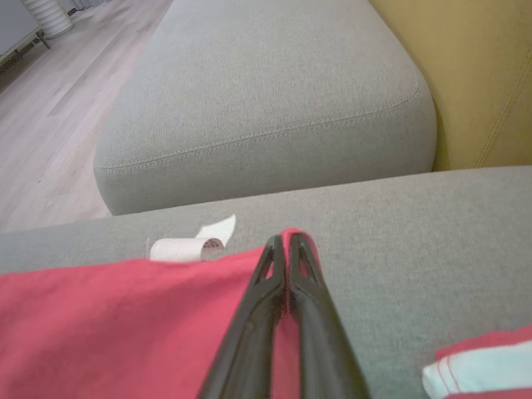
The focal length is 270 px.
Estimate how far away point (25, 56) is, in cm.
219.3
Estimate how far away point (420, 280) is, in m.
0.182
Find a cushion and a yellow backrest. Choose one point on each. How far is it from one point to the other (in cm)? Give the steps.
Cushion: at (274, 101), depth ~ 38.1 cm
Yellow backrest: at (528, 61), depth ~ 25.2 cm
Offset in the image plane ~ 25.1 cm
Depth offset = 38.1 - 25.2 = 12.9 cm
Distance = sqrt(offset in the image plane**2 + depth offset**2) = sqrt(25.1**2 + 12.9**2) = 28.2 cm
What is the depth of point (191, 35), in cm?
55.2
